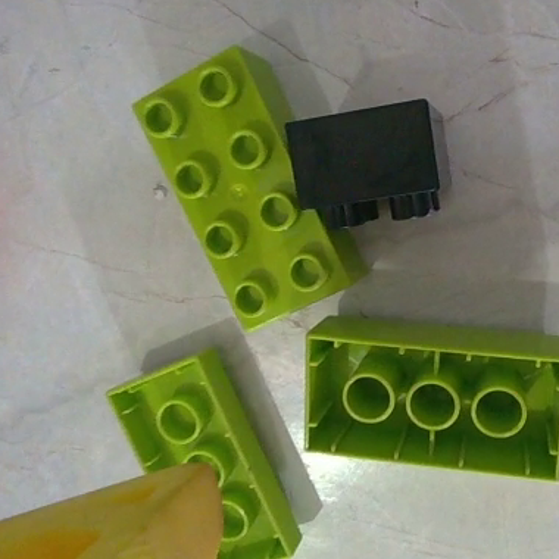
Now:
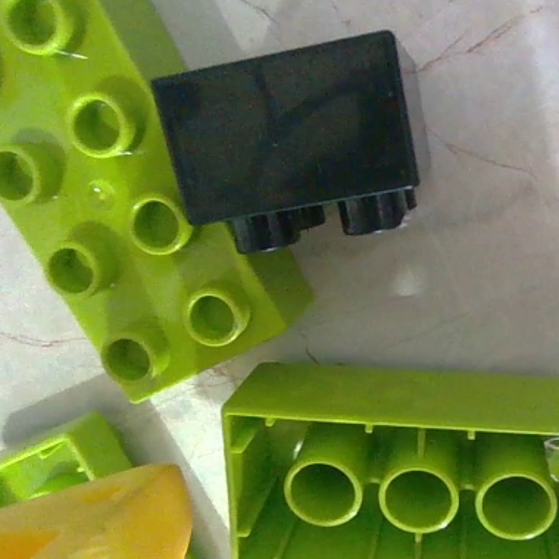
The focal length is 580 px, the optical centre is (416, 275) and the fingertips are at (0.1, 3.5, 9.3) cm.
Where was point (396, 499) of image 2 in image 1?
[418, 405]
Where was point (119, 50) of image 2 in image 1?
[260, 105]
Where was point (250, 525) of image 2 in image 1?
[318, 419]
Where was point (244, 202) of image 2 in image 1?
[334, 195]
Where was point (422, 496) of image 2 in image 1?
[435, 405]
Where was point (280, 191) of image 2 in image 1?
[355, 190]
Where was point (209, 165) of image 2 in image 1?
[314, 172]
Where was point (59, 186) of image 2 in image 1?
[215, 187]
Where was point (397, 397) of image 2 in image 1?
[422, 337]
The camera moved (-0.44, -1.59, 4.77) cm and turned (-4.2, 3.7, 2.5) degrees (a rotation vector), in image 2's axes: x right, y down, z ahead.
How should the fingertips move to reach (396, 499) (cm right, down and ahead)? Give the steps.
Match in image 1: (418, 405)
Lens distortion: small
Corrected for the turn = (418, 405) rotated by (4.2, -3.7, -2.5) degrees = (385, 362)
Shift in y = 362 − 499 = -137 px
Pixels from centre = 362 − 275 = 87 px
Depth = (focal length × move down − pixels from centre × move ahead) ÷ shift = (580 × (-1.59) − 87 × 4.77) ÷ (-137) = (-922.2 − 414.99) ÷ (-137) = -1337.19 ÷ (-137) = 9.8 cm
Right of the camera = (x − centre x) × depth ÷ focal length = (396 − 416) × 9.8 ÷ 580 = -0.3 cm
Down from the camera = (y − centre y) × depth ÷ focal length = (499 − 275) × 9.8 ÷ 580 = 3.8 cm
Offset = (right, down, depth) − fingertips = (-0.3, 3.8, 9.8) − (0.1, 3.5, 9.3) = (-0.4, 0.3, 0.5) cm
Between the fingers? yes
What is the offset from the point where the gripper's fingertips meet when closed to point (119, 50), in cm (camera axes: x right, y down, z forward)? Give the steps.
Match in image 1: (260, 105)
Lens distortion: small
Corrected for the turn = (260, 105) rotated by (4.2, -3.7, -2.5) degrees = (206, 62)
Shift in x = 206 − 119 = 87 px
Pixels from centre = 206 − 416 = -210 px
Depth = (focal length × move right − pixels from centre × move ahead) ÷ shift = (580 × (-0.44) − (-210) × 4.77) ÷ 87 = (-255.2 − (-1001.7)) ÷ 87 = 746.5 ÷ 87 = 8.6 cm
Right of the camera = (x − centre x) × depth ÷ focal length = (119 − 416) × 8.6 ÷ 580 = -4.4 cm
Down from the camera = (y − centre y) × depth ÷ focal length = (50 − 275) × 8.6 ÷ 580 = -3.3 cm
Offset = (right, down, depth) − fingertips = (-4.4, -3.3, 8.6) − (0.1, 3.5, 9.3) = (-4.5, -6.8, -0.7) cm
Between the fingers? no
